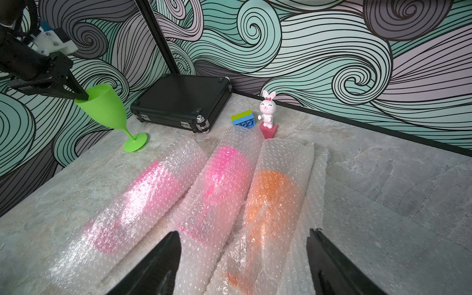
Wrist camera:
For alignment with the bubble wrap sheet near (249, 272), would you move the gripper left or right?
Right
Where does the white rabbit figurine sit, left or right, with respect to the gripper?
Right
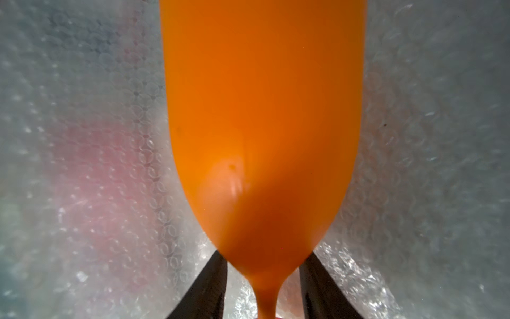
For alignment with the bubble wrap sheet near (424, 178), would you move the gripper left or right?
Right
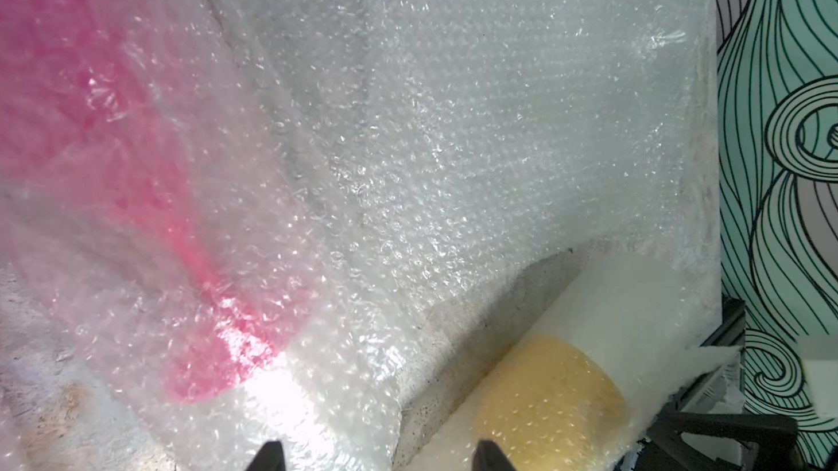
For alignment with the bubble wrap sheet near (478, 29), would you move the gripper left or right?
Right
